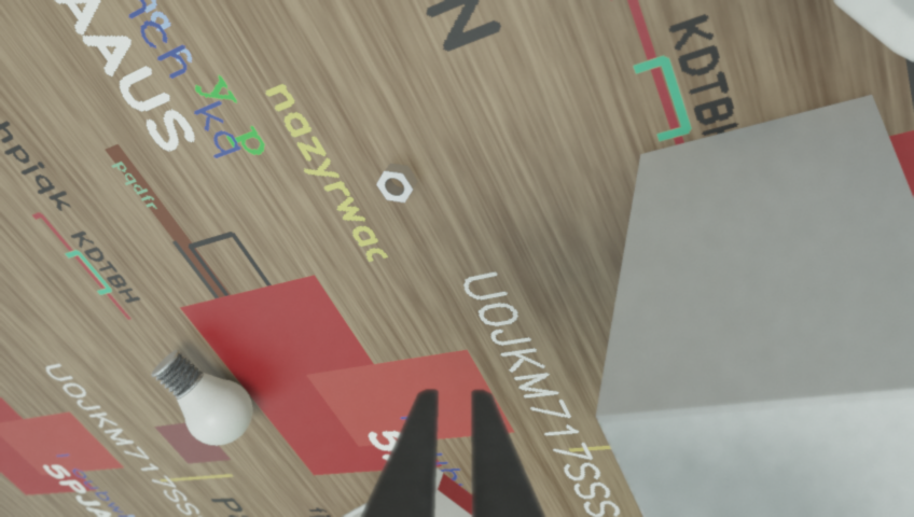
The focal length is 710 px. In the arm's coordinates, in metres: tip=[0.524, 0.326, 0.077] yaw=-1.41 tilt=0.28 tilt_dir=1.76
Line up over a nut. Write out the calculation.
Nut: pixel (391, 187)
Where the gripper would land: (554, 135)
Gap right in the picture ≈ -0.046 m
Gap up in the picture ≈ -0.023 m
Picture right, in the arm's axes = (cos(yaw), sin(yaw)) = (cos(-1.41), sin(-1.41)) = (0.160, -0.987)
Picture up, in the arm's axes = (-sin(yaw), cos(yaw)) = (0.987, 0.160)
Move = gap right × picture right + gap up × picture up = -0.046 × (0.160, -0.987) + (-0.023) × (0.987, 0.160) = (-0.030, 0.042) m
Target = tip + move = (0.524, 0.326) + (-0.030, 0.042) = (0.494, 0.368) m
Distance to move = √((-0.030)² + 0.042²) = 0.052 m
Lined up already (within 0.02 m)? 0.052 ≥ 0.02, so no
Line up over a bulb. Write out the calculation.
Bulb: pixel (206, 401)
Where the gripper would land: (554, 135)
Gap right in the picture ≈ -0.123 m
Gap up in the picture ≈ -0.125 m
Picture right, in the arm's axes = (cos(yaw), sin(yaw)) = (cos(-1.41), sin(-1.41)) = (0.160, -0.987)
Picture up, in the arm's axes = (-sin(yaw), cos(yaw)) = (0.987, 0.160)
Move = gap right × picture right + gap up × picture up = -0.123 × (0.160, -0.987) + (-0.125) × (0.987, 0.160) = (-0.143, 0.101) m
Target = tip + move = (0.524, 0.326) + (-0.143, 0.101) = (0.381, 0.427) m
Distance to move = √((-0.143)² + 0.101²) = 0.175 m
Lined up already (within 0.02 m)? 0.175 ≥ 0.02, so no
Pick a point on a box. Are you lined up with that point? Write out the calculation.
Box: pixel (767, 324)
Where the gripper would land: (554, 135)
Gap right in the picture ≈ 0.047 m
Gap up in the picture ≈ 0.011 m, ignoring height (the point only appears below the landing spot because of the viewpoint)
Picture right, in the arm's axes = (cos(yaw), sin(yaw)) = (cos(-1.41), sin(-1.41)) = (0.160, -0.987)
Picture up, in the arm's axes = (-sin(yaw), cos(yaw)) = (0.987, 0.160)
Move = gap right × picture right + gap up × picture up = 0.047 × (0.160, -0.987) + 0.011 × (0.987, 0.160) = (0.018, -0.045) m
Target = tip + move = (0.524, 0.326) + (0.018, -0.045) = (0.542, 0.281) m
Distance to move = √(0.018² + (-0.045)²) = 0.048 m
Lined up (within 0.02 m)? 0.048 ≥ 0.02, so no
